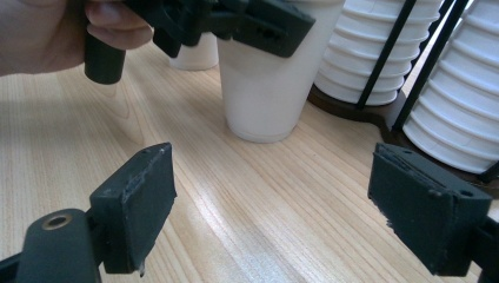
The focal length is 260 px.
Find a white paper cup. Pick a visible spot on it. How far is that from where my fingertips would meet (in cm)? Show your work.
Where the fingertips would meet: at (269, 156), depth ≈ 11.2 cm
White paper cup: at (267, 80), depth ≈ 16.6 cm
Ahead = object depth - fingertip depth = 16.6 - 11.2 = 5.4 cm
Right of the fingertips ≈ 0.3 cm
Down from the fingertips ≈ -4.6 cm
Straight-line distance = √(ahead² + right² + down²) = √(5.4² + 0.3² + (-4.6)²) = 7.1 cm
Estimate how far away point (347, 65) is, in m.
0.222
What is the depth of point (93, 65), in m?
0.172
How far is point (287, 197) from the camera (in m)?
0.169
